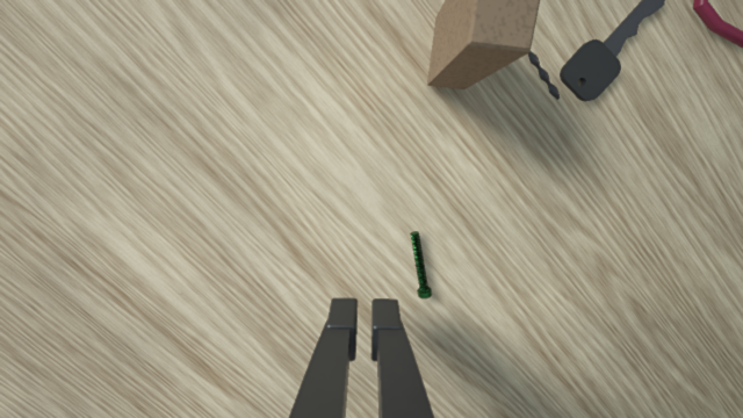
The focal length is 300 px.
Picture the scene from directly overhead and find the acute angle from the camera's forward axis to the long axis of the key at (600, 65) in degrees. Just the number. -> 44
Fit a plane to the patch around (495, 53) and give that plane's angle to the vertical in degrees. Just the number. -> 1
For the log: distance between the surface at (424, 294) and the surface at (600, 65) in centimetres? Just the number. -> 13.7
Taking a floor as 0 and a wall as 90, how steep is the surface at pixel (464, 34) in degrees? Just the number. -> 89
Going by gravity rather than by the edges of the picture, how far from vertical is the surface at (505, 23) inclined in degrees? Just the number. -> 90
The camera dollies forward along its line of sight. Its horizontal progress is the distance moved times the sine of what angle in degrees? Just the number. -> 12
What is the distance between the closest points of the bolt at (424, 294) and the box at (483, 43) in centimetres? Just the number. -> 7.1
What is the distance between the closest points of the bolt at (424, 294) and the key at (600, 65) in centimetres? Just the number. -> 9.8
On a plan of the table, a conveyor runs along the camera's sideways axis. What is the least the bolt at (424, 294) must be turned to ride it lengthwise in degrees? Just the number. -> 79
